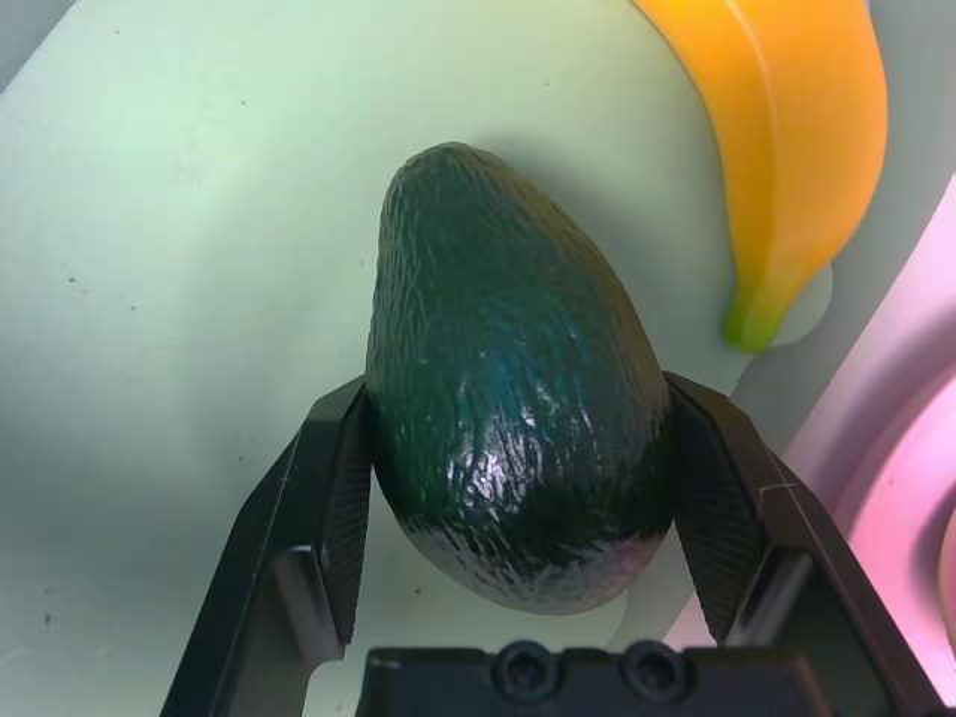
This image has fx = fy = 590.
Tell me how wide the dark green avocado at (516,384) is. Tell me briefly. Approximately 5.2 cm.
What's the depth of the dark green avocado at (516,384) in this frame? Answer in a sentence. That's 9.1 cm.
What does the dark green avocado at (516,384) measure lengthwise? Tell me briefly. 8.6 cm or so.
